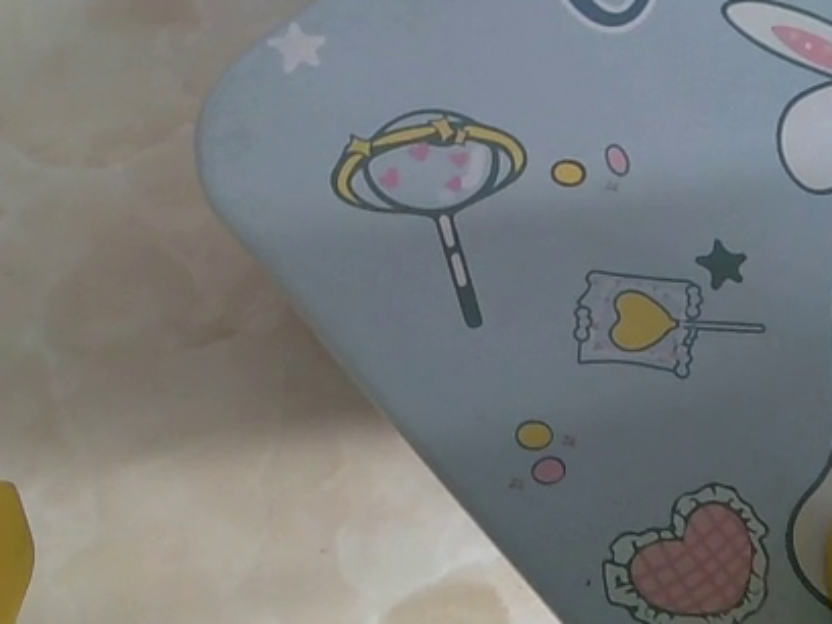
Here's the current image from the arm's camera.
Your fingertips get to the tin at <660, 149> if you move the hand 2.8 centimeters to the right, 3.9 centimeters up and 2.2 centimeters forward.
